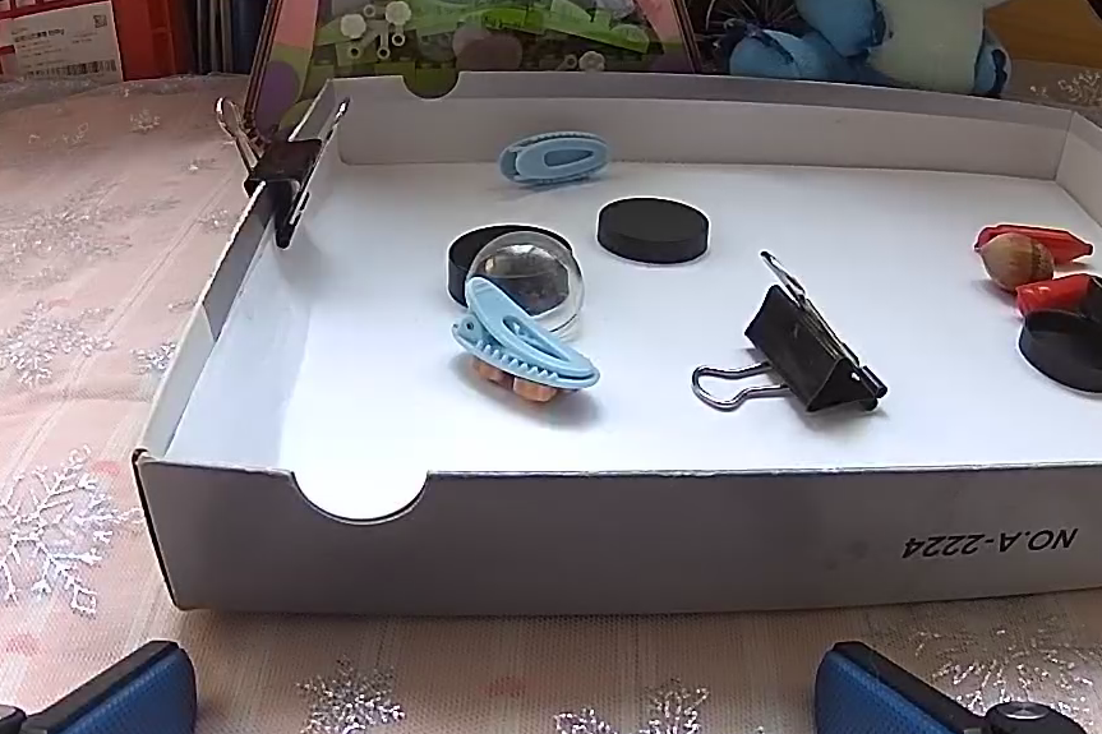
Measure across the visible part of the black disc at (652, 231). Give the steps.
Real size: about 3.3 cm
Edges: (598, 231), (708, 231)
Size in pixels = 708 - 598 = 110 px
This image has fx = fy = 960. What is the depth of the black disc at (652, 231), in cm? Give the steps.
Distance = focal length * real size / size in pixels = 960 * 3.3 / 110 = 28.8 cm
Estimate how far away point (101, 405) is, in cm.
21.5
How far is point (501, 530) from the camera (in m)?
0.15
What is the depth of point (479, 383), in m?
0.22
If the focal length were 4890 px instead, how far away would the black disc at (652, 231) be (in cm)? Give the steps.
Distance = focal length * real size / size in pixels = 4890 * 3.3 / 110 = 146.7 cm
